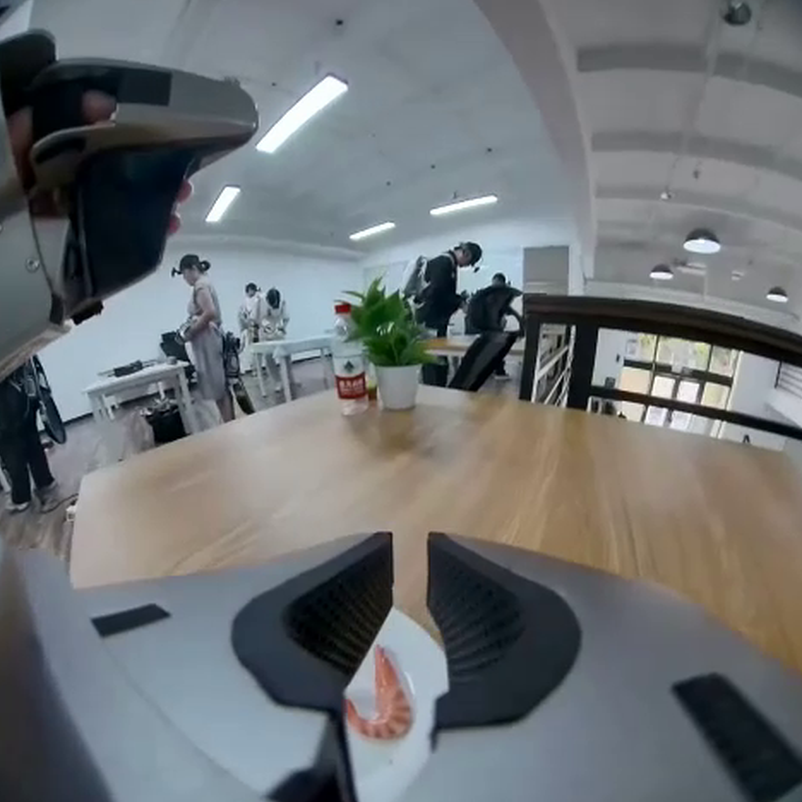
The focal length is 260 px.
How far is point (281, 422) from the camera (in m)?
0.573
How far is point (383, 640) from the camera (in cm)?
15.2
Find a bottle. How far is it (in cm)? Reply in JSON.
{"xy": [347, 352], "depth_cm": 54.8}
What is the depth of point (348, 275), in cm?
669.1
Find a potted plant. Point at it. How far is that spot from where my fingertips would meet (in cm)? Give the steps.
Where the fingertips would meet: at (391, 530), depth ≈ 10.7 cm
Potted plant: at (389, 333), depth ≈ 58.2 cm
Ahead = object depth - fingertip depth = 58.2 - 10.7 = 47.5 cm
Right of the fingertips ≈ -3.4 cm
Down from the fingertips ≈ -22.6 cm
Straight-line distance = sqrt(ahead^2 + right^2 + down^2) = sqrt(47.5^2 + (-3.4)^2 + (-22.6)^2) = 52.7 cm
